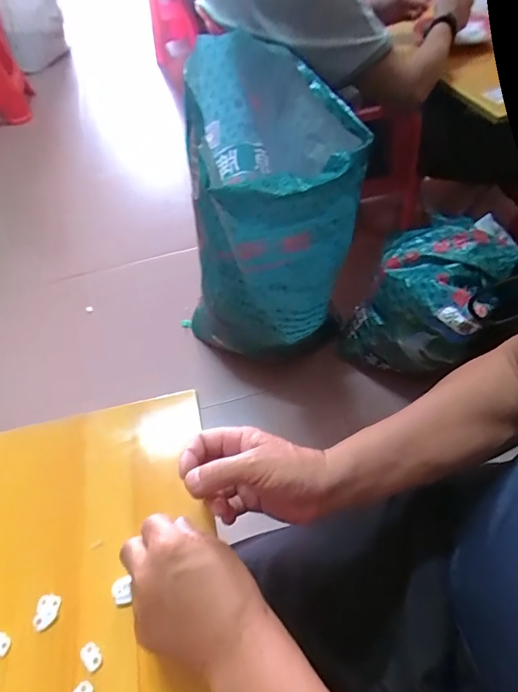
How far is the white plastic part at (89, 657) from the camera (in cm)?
34.9
